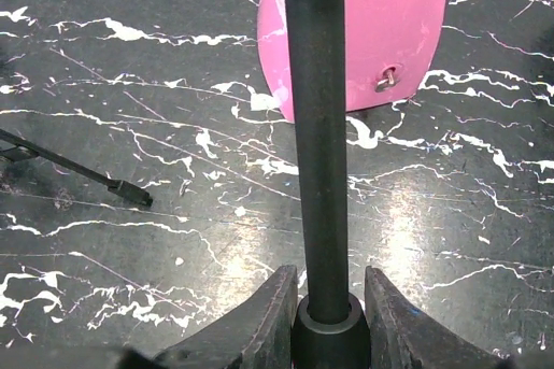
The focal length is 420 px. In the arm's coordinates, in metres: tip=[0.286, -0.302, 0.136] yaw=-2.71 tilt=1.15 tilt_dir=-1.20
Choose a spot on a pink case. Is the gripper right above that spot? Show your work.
Pink case: at (395, 12)
Spot straight below the gripper: (331, 276)
Gap right in the picture ~ 0.043 m
Gap up in the picture ~ 0.164 m
Picture right, in the arm's axes = (cos(yaw), sin(yaw)) = (cos(-2.71), sin(-2.71)) = (-0.908, -0.418)
Picture up, in the arm's axes = (-sin(yaw), cos(yaw)) = (0.418, -0.908)
Move = gap right * picture right + gap up * picture up = 0.043 * (-0.908, -0.418) + 0.164 * (0.418, -0.908) = (0.030, -0.167) m
Target = tip + move = (0.286, -0.302) + (0.030, -0.167) = (0.316, -0.469) m
Length of the move = sqrt(0.030**2 + (-0.167)**2) = 0.170 m
Lined up (within 0.02 m)? 0.170 >= 0.02, so no
